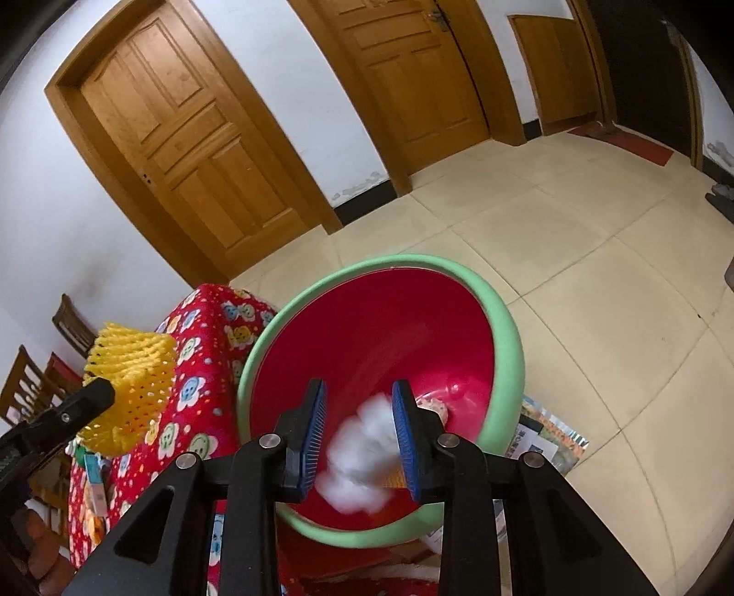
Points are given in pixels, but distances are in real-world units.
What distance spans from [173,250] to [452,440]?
5.829ft

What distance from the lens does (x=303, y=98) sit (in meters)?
1.034

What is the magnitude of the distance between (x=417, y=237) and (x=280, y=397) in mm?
1055

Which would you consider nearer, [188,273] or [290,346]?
[290,346]

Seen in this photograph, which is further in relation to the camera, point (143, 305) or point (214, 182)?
point (143, 305)

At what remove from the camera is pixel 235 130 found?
1204 mm

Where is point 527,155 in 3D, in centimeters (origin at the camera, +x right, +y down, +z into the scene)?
(97.6, -93.0, 125.9)

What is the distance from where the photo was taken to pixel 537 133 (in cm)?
133.1

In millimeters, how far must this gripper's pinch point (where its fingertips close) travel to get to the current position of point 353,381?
234

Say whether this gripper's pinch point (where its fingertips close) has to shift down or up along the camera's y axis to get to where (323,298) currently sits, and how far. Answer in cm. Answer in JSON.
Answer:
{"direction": "up", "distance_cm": 5.2}

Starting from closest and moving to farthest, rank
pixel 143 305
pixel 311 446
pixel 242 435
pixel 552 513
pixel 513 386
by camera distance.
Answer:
pixel 552 513, pixel 311 446, pixel 513 386, pixel 242 435, pixel 143 305

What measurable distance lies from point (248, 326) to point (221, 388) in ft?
0.715

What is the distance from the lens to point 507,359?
134 millimetres

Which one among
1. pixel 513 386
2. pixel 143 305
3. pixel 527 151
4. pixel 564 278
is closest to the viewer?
pixel 513 386

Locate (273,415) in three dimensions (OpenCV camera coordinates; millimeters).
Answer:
(-89, 104, 268)

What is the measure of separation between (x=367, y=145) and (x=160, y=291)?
152.3cm

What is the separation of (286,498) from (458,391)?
365 millimetres

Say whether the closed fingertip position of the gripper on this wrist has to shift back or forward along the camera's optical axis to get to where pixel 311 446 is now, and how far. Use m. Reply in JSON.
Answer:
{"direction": "back", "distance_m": 0.047}

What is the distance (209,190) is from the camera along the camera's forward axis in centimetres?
139.1

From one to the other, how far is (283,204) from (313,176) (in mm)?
337

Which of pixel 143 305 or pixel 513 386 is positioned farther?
pixel 143 305

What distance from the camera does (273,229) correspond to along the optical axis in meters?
1.652

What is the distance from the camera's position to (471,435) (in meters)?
0.337

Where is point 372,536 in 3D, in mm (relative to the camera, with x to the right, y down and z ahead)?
(6, 123, 121)

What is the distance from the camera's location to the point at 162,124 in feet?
3.389

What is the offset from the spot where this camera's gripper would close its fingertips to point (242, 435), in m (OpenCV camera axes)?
(-0.103, 0.068, 0.084)

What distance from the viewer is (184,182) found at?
51.40 inches
